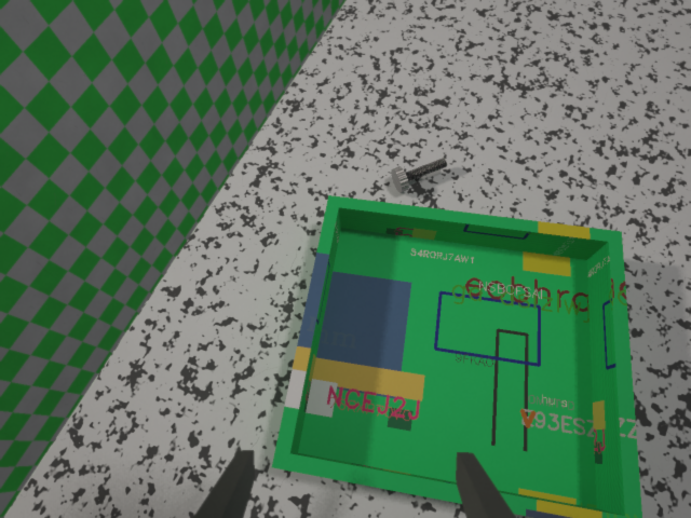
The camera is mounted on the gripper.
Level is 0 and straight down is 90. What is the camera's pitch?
around 67°

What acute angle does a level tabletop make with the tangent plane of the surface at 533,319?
around 0°

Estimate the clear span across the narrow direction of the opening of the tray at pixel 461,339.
around 11.7 cm

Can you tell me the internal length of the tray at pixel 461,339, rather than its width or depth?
around 13.2 cm

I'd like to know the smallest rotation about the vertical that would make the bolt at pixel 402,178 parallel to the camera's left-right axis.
around 22°

